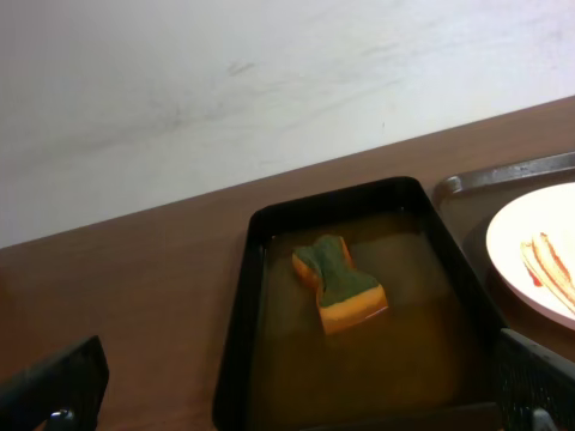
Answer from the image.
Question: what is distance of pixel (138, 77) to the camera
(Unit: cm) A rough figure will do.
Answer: ~56 cm

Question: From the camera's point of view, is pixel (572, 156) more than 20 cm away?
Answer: yes

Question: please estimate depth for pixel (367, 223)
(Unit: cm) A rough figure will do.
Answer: ~44 cm

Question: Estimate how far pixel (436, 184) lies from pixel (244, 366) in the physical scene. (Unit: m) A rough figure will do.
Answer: ~0.29 m

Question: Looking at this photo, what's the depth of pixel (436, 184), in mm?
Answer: ~445 mm

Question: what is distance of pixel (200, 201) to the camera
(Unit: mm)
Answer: ~623 mm

